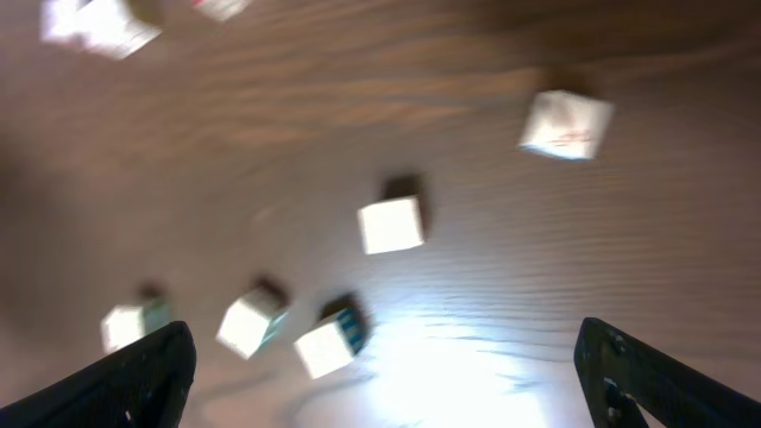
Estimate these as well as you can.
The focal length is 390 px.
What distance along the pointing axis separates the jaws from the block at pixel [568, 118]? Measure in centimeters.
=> About 13.5 centimeters
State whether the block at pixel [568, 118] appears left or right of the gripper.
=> Right
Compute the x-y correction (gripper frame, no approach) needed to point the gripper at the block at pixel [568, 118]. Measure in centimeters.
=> Right: 10.1 centimeters and up: 3.2 centimeters
